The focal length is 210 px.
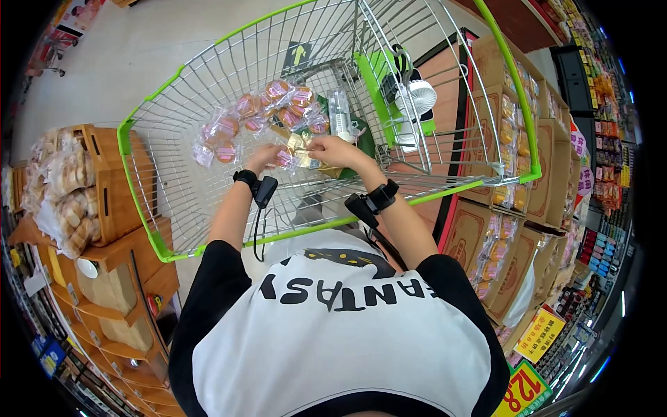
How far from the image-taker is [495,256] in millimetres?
560

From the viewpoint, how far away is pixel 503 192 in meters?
0.491

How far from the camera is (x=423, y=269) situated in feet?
1.021

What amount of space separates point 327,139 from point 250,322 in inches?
12.61

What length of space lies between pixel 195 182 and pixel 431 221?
0.886 meters

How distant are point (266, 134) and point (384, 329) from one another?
713 mm

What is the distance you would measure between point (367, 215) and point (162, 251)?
529 mm

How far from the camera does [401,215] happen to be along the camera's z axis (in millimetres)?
334

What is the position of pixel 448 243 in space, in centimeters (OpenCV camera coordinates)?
(44.0, 15.8, 64.5)

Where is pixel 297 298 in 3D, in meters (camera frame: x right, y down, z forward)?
(-0.026, 0.103, 0.201)

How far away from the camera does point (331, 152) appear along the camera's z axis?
14.31 inches

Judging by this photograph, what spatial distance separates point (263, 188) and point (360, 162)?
0.222 metres

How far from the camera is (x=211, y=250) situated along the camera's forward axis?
0.309 m

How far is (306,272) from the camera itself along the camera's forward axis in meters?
0.237

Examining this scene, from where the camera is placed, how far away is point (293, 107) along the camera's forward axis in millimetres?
686

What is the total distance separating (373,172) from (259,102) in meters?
0.510

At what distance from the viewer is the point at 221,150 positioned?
688 mm

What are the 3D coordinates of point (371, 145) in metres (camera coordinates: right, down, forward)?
(0.184, -0.200, 0.776)
